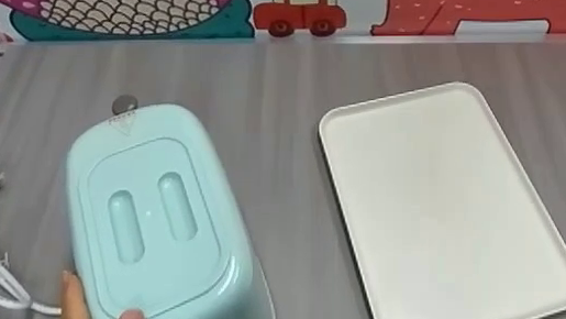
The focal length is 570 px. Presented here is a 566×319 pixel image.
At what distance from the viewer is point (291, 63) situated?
2.637 feet

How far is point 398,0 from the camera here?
31.03 inches

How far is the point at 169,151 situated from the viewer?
53.6 cm

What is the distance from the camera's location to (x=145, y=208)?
0.507 m

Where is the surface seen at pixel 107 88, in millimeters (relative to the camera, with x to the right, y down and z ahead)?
(-234, -99, 807)

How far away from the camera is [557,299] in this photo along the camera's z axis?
1.899ft

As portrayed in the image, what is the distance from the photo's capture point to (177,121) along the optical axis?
55.6cm

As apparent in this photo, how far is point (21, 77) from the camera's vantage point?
82.4 cm

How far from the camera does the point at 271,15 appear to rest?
0.832 metres

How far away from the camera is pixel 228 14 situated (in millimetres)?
838
